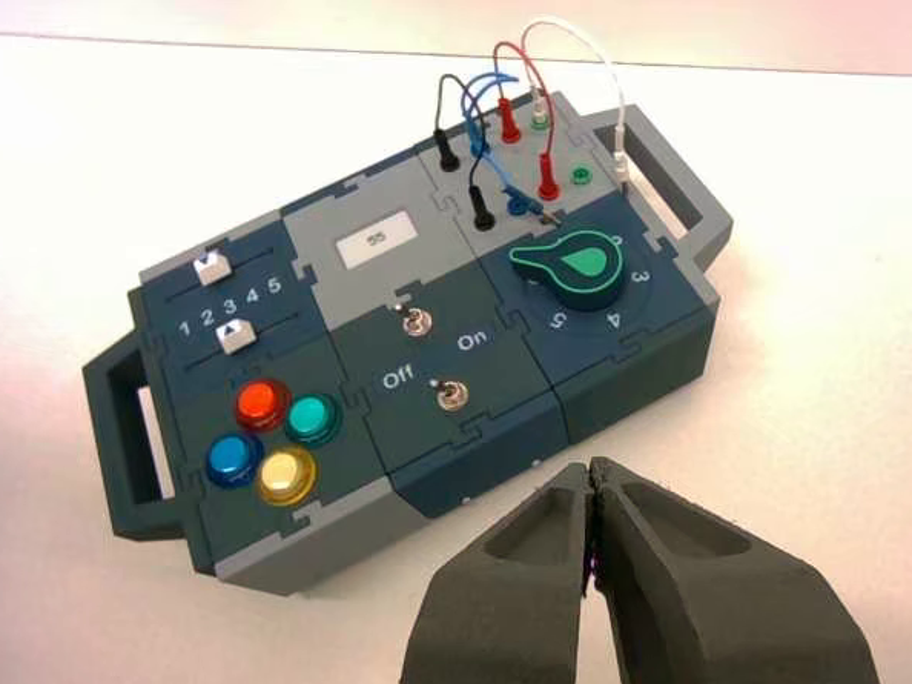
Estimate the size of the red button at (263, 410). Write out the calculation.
Physical span ≈ 2.8 cm
Opposite edges: (263, 380), (263, 431)
Span in the image = 431 − 380 = 51 px
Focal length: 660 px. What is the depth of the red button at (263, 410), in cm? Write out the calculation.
Depth = focal length × physical span ÷ span in the image = 660 × 2.8 ÷ 51 = 36.2 cm
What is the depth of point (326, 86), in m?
0.600
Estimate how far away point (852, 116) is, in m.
0.520
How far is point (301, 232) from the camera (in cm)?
41.9
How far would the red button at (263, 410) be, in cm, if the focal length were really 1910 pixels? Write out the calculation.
Depth = focal length × physical span ÷ span in the image = 1910 × 2.8 ÷ 51 = 104.9 cm
